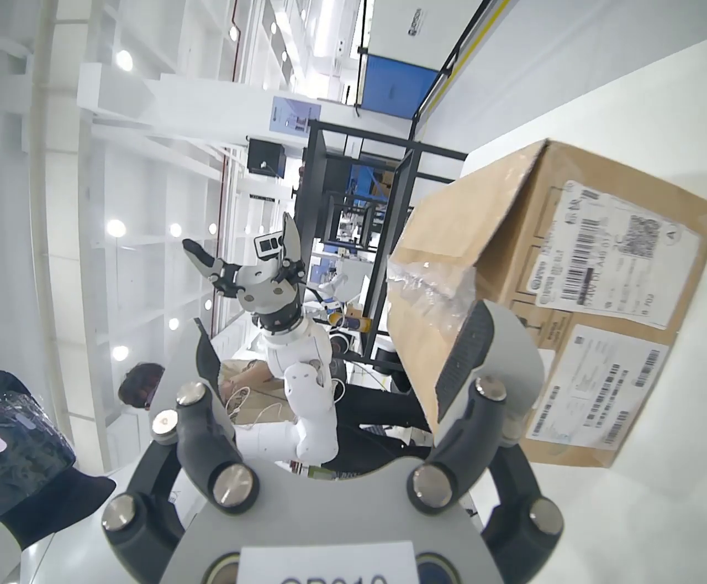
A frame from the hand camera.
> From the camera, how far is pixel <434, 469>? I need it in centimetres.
5.7 centimetres
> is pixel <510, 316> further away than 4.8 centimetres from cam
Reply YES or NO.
YES
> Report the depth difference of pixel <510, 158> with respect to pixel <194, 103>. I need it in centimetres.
-309.1 centimetres
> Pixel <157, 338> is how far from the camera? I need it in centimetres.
449.1 centimetres
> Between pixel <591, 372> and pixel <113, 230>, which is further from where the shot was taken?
pixel <113, 230>
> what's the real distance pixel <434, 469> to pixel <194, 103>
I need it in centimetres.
453.6 centimetres
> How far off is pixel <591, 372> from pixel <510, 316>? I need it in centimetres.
18.4 centimetres
